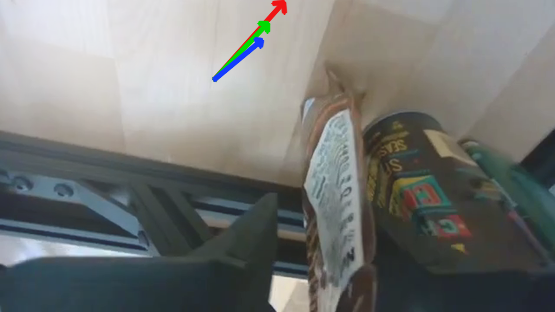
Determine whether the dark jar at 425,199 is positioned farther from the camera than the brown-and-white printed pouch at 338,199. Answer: yes
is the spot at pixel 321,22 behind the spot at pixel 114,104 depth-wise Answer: no
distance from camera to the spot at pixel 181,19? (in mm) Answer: 122
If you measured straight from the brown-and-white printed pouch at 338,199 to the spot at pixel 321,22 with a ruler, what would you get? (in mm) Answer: 83
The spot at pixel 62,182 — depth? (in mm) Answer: 147
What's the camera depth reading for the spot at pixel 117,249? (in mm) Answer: 192
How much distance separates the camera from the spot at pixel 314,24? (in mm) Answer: 124
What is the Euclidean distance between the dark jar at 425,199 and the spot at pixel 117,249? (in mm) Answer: 194
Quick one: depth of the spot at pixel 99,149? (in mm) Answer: 164
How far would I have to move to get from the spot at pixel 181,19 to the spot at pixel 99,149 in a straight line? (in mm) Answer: 94
